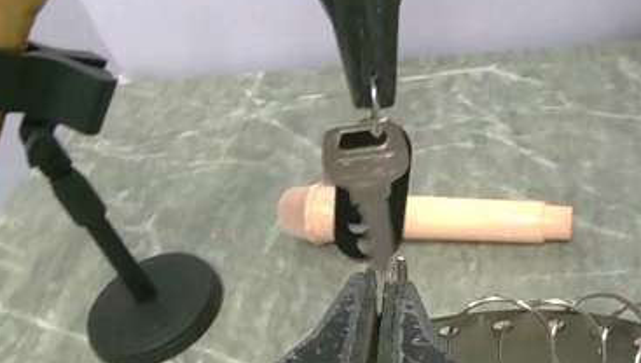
(1) closest to cam between point (x=617, y=238) and point (x=624, y=25)?
Solution: point (x=617, y=238)
(2) What's the spatial distance between point (x=495, y=2) and point (x=264, y=154) in centimetres?
Solution: 29.0 cm
(3) distance point (x=234, y=47) and point (x=631, y=353)
Use centimetres.
Solution: 61.9 cm
(4) How far is point (x=234, y=47) from where the picture was taken in centimetres?
Solution: 93.3 cm
(5) what depth is point (x=495, y=2) at
Use centimetres.
Solution: 78.6 cm
(6) Relative to the camera, is point (x=175, y=60) farther off than point (x=631, y=353)? (Y/N)
Solution: Y
(7) Find the depth of point (x=264, y=154). Use centimetres.
Solution: 75.8 cm
